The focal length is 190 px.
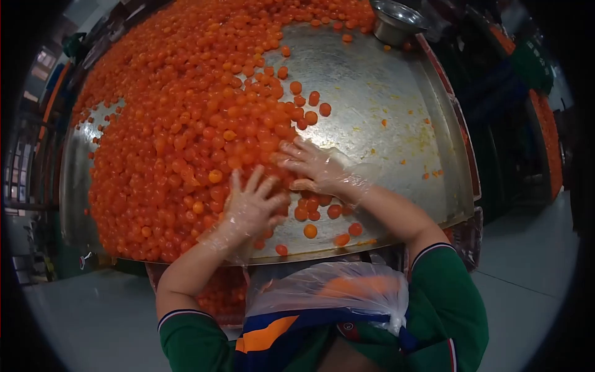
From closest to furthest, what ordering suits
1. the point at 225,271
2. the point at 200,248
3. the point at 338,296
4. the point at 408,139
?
1. the point at 338,296
2. the point at 200,248
3. the point at 408,139
4. the point at 225,271

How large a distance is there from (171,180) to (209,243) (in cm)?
19.9

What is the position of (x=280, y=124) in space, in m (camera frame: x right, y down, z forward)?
(-0.033, -0.146, 0.422)

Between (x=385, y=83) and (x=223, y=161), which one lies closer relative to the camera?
(x=223, y=161)

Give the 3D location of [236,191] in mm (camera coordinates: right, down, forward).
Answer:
(-118, 7, 371)

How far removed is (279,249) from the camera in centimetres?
40.8

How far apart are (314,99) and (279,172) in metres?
0.209

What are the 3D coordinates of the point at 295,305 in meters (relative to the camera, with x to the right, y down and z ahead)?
(0.001, 0.141, 0.197)

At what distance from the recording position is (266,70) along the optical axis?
1.443ft

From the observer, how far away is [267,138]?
0.384 metres

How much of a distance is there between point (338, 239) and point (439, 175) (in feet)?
1.107

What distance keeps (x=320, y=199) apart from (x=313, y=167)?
0.256 ft

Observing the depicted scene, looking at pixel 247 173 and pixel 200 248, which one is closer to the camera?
pixel 200 248

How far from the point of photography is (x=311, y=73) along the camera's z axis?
0.458 metres

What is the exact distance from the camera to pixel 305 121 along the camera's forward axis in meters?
0.437

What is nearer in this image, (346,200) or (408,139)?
(346,200)

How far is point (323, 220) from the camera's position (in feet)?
1.388

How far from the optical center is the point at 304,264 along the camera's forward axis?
1.226 ft

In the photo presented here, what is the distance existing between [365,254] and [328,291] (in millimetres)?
265

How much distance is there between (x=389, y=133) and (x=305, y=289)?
41.2 centimetres

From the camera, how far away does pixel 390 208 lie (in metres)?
0.319

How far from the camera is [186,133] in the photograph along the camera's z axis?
0.385 metres

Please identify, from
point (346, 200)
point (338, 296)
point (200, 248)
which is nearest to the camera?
point (338, 296)
